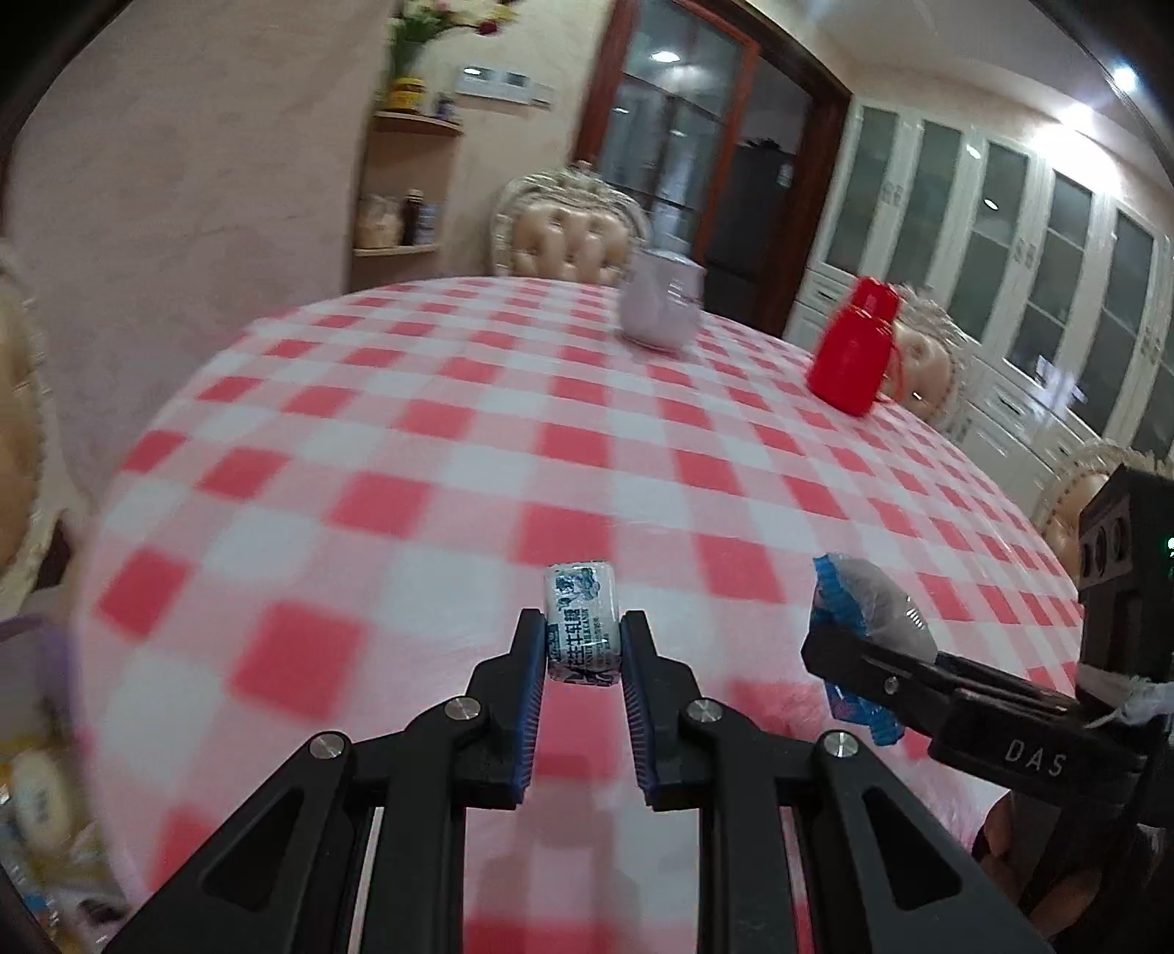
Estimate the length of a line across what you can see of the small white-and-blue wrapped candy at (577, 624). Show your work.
True span ≈ 1.8 cm
Opposite edges: (546, 625), (619, 623)
Span in pixels = √((619 − 546)² + (625 − 623)²) = 73 px
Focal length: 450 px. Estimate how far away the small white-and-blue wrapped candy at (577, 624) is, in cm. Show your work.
Distance from the camera = focal length × true span ÷ span in pixels = 450 × 1.8 ÷ 73 = 11.1 cm
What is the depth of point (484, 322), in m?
0.57
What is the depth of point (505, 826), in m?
0.13
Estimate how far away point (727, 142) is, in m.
1.41
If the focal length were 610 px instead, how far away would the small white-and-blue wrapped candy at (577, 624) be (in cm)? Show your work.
Distance from the camera = focal length × true span ÷ span in pixels = 610 × 1.8 ÷ 73 = 15.0 cm
